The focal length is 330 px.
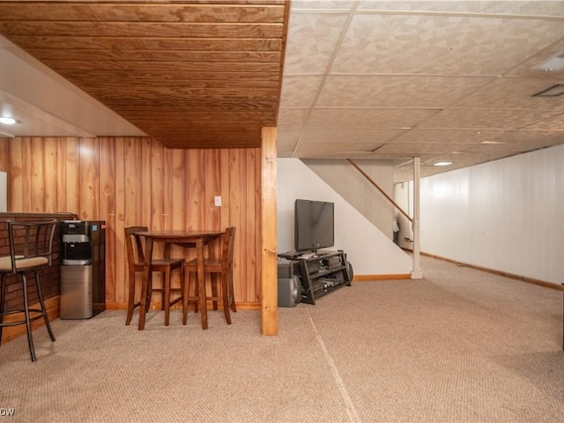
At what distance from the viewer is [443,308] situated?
3.73 meters

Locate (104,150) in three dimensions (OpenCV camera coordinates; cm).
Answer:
(-209, -72, 379)

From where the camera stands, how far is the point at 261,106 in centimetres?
242

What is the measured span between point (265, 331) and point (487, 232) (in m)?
5.19

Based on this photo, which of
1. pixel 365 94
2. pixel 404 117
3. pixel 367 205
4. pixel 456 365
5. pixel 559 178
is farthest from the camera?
pixel 367 205

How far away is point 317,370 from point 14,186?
390 centimetres

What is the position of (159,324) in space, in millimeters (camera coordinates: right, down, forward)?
(-1210, 1110, 3181)

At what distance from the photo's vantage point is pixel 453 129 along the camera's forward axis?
3.80 metres

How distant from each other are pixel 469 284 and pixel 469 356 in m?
2.95

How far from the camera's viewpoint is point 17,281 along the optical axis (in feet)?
9.45

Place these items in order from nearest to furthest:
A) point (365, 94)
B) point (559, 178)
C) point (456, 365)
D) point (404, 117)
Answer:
point (456, 365)
point (365, 94)
point (404, 117)
point (559, 178)

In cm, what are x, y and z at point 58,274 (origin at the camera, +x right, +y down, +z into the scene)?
(-239, 68, 345)

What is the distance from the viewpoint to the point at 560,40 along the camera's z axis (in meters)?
1.91

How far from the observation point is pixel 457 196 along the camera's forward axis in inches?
279

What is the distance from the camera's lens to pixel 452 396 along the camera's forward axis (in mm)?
1902

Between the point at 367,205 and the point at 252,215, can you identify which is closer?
the point at 252,215

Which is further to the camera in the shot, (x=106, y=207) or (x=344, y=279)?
(x=344, y=279)

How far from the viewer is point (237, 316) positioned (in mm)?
3488

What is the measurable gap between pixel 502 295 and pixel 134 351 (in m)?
4.43

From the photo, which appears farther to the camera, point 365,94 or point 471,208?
point 471,208

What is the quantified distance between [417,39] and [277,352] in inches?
91.4

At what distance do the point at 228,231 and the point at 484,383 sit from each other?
2.29m

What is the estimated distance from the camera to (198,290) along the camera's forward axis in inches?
124
